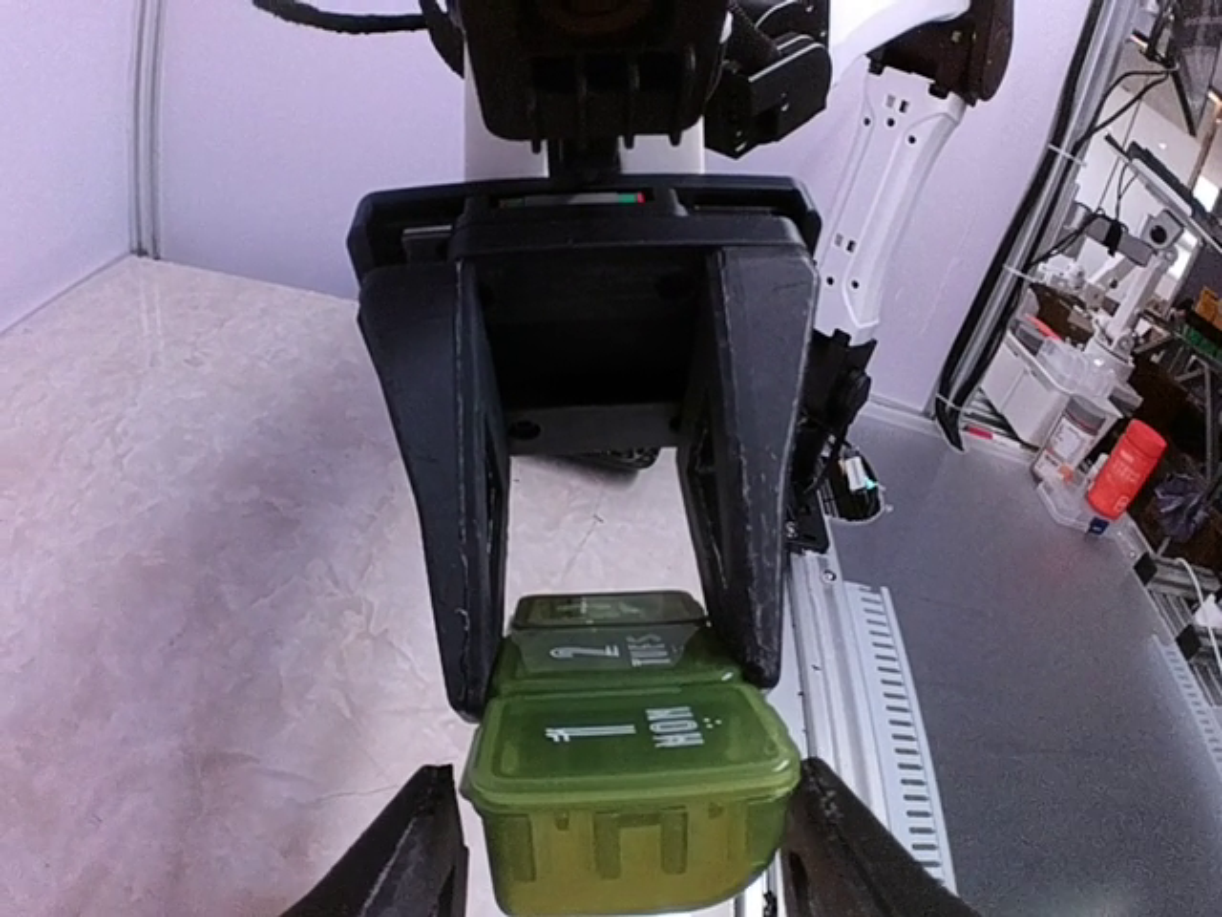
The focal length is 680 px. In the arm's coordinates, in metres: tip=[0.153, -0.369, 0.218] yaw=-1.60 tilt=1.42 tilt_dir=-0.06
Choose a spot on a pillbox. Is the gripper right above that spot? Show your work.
Pillbox: pixel (631, 765)
Spot straight below the gripper: (621, 794)
Offset right in the picture ≈ -0.005 m
Offset up in the picture ≈ -0.007 m, after correcting for the viewing angle (in raw pixels, the point is above the landing spot)
Picture right, in the arm's axes = (cos(yaw), sin(yaw)) = (cos(-1.60), sin(-1.60)) = (-0.029, -1.000)
Picture up, in the arm's axes = (-sin(yaw), cos(yaw)) = (1.000, -0.029)
Move = offset right × picture right + offset up × picture up = -0.005 × (-0.029, -1.000) + (-0.007) × (1.000, -0.029) = (-0.007, 0.005) m
Target = tip + move = (0.153, -0.369) + (-0.007, 0.005) = (0.146, -0.364) m
Distance to move = √((-0.007)² + 0.005²) = 0.009 m
Lined up (within 0.02 m)? 0.009 < 0.02, so yes
